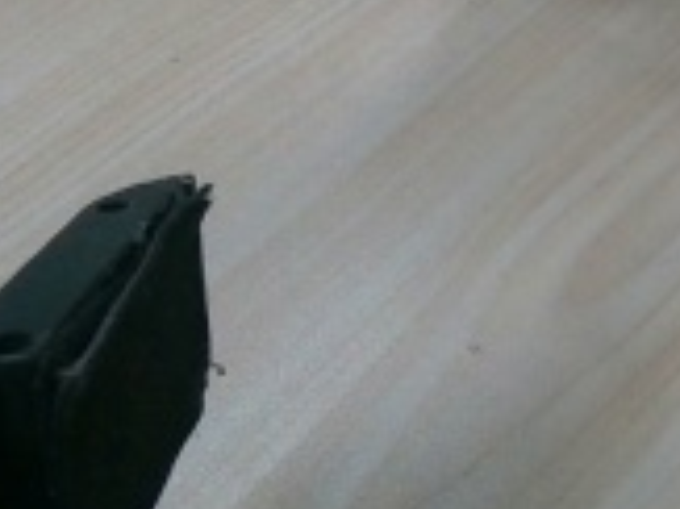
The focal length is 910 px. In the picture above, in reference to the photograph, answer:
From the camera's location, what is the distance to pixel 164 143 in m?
0.165

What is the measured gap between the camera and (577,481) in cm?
13.2

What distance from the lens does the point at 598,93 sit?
166 millimetres

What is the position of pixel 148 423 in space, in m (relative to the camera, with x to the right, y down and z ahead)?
(-0.017, 0.015, 0.085)

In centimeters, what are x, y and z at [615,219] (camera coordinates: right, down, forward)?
(4.8, -0.6, 15.3)

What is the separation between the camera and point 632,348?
0.141 m

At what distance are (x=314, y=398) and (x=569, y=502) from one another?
1.58 inches

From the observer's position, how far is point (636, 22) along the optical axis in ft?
0.573

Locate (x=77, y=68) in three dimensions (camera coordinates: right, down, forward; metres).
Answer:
(-0.049, -0.035, 0.173)

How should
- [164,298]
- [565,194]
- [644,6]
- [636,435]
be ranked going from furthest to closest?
1. [644,6]
2. [565,194]
3. [636,435]
4. [164,298]

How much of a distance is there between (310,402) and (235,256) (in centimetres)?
2.8

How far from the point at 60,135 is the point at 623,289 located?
102mm

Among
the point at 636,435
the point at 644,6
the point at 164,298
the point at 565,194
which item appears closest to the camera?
the point at 164,298

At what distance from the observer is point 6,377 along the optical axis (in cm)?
6.8

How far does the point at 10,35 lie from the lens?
7.02 inches

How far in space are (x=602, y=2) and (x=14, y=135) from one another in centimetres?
11.6

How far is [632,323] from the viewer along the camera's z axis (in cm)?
14.4

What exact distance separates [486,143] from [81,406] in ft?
0.348

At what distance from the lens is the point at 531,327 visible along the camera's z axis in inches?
5.68

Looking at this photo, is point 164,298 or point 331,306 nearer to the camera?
point 164,298

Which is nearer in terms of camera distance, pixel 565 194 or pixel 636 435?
pixel 636 435

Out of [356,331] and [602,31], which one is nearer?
[356,331]

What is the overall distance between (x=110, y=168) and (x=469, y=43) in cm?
7.1
